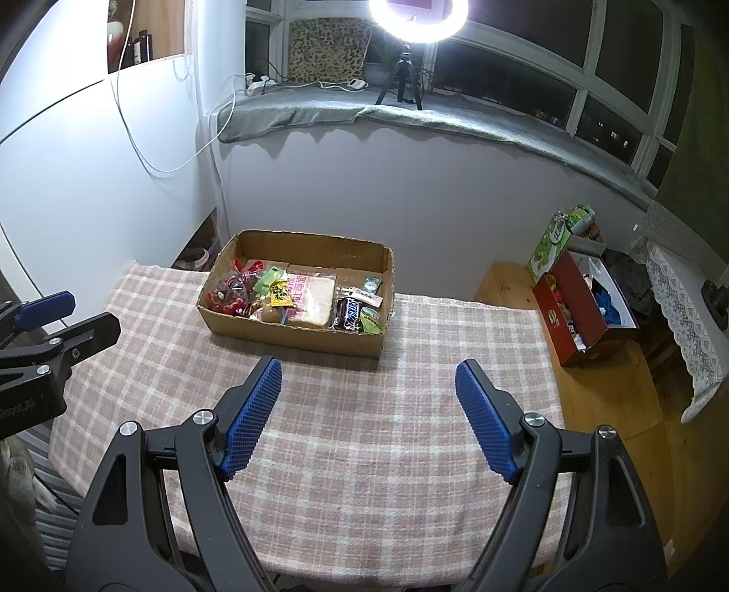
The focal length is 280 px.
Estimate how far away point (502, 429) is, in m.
0.07
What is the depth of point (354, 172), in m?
0.73
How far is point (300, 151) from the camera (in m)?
0.69
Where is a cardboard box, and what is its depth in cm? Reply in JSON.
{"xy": [355, 260], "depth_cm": 45.8}
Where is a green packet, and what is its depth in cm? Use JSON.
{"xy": [274, 274], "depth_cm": 37.8}
